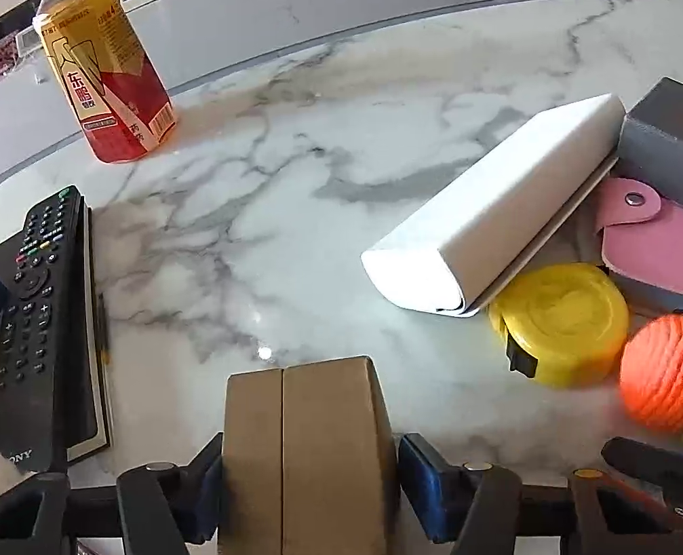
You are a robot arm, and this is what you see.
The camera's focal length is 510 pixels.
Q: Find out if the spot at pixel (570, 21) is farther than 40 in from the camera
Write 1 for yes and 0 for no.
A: 0
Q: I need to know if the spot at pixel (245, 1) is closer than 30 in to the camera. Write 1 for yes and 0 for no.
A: 0
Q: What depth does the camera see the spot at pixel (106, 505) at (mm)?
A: 83
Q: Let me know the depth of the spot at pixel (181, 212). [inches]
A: 11.8
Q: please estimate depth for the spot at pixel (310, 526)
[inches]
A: 4.2
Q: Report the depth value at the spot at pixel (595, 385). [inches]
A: 6.7
